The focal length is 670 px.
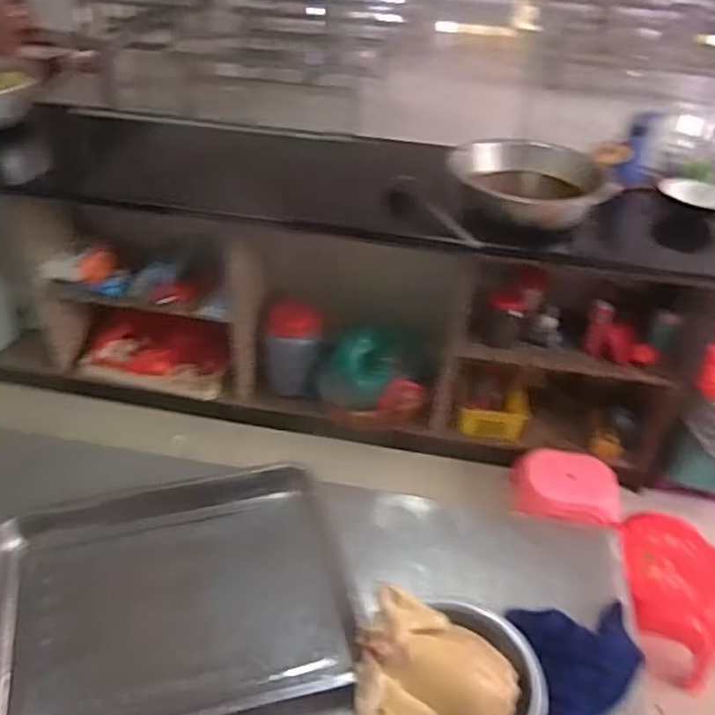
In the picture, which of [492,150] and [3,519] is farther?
[492,150]

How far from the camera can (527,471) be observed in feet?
6.852

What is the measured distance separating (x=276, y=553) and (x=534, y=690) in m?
0.362

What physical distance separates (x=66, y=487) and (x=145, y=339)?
1458mm

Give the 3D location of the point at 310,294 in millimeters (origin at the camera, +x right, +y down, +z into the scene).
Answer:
(-158, -201, 2225)

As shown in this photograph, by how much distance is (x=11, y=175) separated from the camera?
2.202m

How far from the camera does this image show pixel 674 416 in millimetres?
2168

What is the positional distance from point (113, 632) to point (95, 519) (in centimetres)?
22.0

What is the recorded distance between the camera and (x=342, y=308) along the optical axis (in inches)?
88.86

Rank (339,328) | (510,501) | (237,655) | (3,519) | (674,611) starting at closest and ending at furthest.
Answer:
(237,655) < (3,519) < (674,611) < (510,501) < (339,328)

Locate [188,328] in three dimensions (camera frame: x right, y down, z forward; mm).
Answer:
(-584, -95, 2307)

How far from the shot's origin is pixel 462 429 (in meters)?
2.133

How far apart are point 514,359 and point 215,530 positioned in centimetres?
116.9

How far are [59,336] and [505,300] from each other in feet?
4.789

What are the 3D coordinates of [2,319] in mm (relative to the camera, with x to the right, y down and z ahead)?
(-1263, -130, 2358)

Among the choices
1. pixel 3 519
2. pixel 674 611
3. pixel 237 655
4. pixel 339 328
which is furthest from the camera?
pixel 339 328

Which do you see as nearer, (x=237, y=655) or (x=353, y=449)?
(x=237, y=655)

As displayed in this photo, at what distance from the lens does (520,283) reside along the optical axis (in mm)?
2080

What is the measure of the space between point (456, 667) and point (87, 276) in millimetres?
1819

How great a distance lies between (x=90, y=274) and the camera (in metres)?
2.109

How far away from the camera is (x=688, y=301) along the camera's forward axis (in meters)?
1.903

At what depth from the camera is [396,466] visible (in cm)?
210.5

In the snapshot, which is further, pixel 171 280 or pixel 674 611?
pixel 171 280
